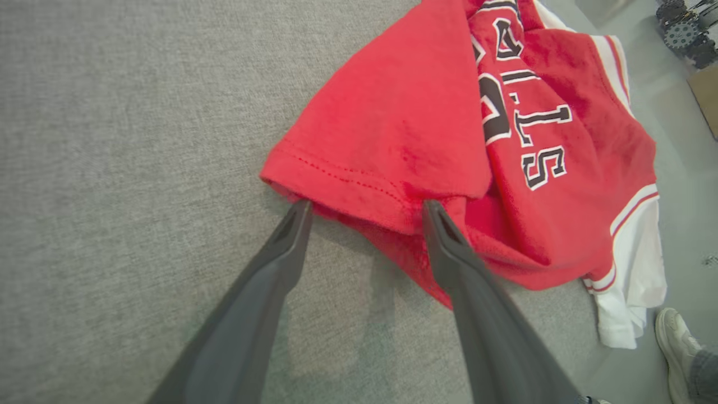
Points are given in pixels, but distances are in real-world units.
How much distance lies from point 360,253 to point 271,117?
0.076m

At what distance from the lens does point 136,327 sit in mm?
89

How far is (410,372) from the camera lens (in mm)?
122

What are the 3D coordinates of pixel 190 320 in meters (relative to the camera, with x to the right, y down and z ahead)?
(-0.060, 0.045, 0.095)

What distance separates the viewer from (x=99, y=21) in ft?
0.353

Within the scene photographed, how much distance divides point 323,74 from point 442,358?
0.157m

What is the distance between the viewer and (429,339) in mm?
131

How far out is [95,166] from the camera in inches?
3.79

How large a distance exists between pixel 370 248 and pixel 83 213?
0.110 m

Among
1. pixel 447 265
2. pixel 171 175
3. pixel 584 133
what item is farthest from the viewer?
pixel 584 133

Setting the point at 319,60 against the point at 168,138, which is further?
the point at 319,60

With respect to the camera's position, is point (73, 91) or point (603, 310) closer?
point (73, 91)

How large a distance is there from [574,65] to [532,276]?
14.7 cm

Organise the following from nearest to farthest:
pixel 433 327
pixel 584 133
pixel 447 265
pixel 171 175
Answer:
pixel 447 265 < pixel 171 175 < pixel 433 327 < pixel 584 133

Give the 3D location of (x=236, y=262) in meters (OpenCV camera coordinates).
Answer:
(-0.047, 0.027, 0.106)

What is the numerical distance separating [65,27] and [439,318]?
0.210 m

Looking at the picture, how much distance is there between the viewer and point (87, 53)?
0.103 metres

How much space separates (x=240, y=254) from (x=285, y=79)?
0.087m

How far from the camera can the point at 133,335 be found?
0.288 ft

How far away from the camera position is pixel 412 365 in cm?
12.4

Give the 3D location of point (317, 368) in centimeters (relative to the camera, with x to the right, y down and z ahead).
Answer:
(-1.6, 6.9, 10.7)

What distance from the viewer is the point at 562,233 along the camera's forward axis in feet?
0.469

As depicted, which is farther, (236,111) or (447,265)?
(236,111)
